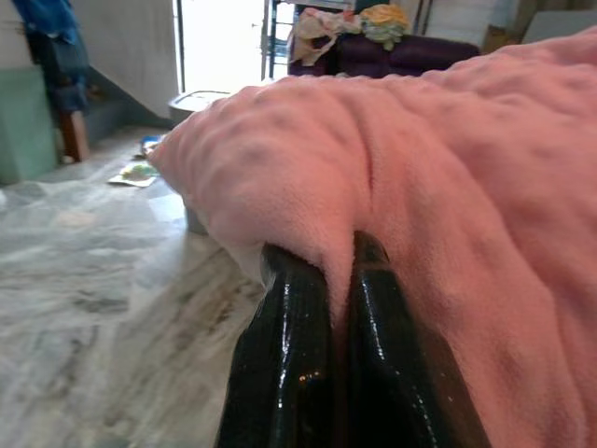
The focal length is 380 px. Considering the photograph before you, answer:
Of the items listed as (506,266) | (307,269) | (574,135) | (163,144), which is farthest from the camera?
(163,144)

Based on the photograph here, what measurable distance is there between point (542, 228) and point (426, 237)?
3.7 cm

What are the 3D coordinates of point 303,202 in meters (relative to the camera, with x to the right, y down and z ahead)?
(0.000, -0.004, 0.084)

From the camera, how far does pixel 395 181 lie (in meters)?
0.110

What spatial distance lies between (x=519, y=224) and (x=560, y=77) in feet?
0.335

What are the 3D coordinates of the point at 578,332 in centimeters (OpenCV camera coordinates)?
(6.6, 2.7, 9.1)

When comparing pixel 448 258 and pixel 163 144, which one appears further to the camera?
pixel 163 144

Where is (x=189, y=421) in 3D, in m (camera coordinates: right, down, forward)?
(-0.275, 0.482, 0.911)

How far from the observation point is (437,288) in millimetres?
91

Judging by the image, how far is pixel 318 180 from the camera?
0.294 ft

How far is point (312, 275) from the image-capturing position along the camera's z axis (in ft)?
0.246

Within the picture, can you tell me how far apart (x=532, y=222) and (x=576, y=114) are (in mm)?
70

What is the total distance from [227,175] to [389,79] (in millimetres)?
108

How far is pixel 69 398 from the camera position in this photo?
3.053 ft

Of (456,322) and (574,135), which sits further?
(574,135)

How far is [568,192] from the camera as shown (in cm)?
11.4

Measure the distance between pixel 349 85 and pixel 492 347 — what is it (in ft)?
0.337

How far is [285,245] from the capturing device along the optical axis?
83 millimetres

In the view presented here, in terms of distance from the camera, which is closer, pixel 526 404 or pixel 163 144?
pixel 526 404

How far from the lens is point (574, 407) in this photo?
0.266 ft

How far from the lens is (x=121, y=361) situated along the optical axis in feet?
3.372

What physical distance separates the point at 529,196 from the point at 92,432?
1.061m

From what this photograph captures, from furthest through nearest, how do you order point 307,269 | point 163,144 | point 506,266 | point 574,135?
point 163,144 → point 574,135 → point 506,266 → point 307,269
